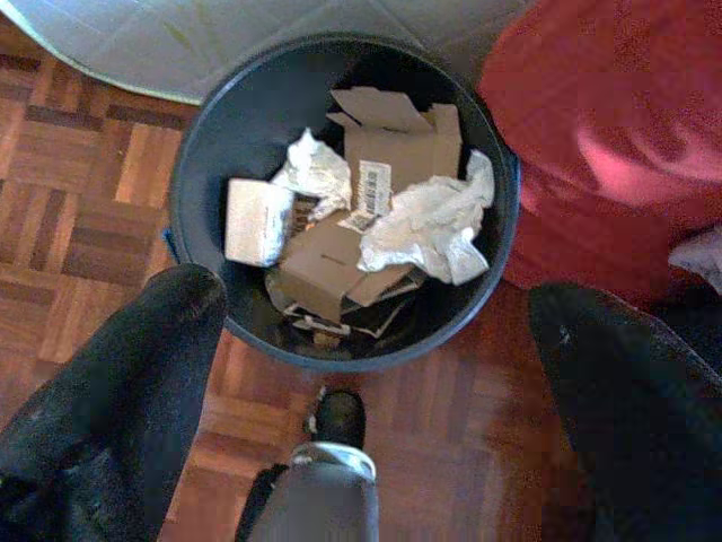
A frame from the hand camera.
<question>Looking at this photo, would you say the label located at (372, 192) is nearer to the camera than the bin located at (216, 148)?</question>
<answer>No</answer>
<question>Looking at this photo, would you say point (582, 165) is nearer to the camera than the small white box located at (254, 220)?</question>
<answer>Yes</answer>
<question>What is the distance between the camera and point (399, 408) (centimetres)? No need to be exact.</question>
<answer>Point (399, 408) sits 62 cm from the camera.</answer>
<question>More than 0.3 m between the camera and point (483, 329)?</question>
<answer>Yes</answer>
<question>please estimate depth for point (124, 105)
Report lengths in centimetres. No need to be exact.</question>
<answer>The distance from the camera to point (124, 105) is 68 cm.</answer>
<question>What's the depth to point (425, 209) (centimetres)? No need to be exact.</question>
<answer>In this image, the depth of point (425, 209) is roughly 43 cm.</answer>
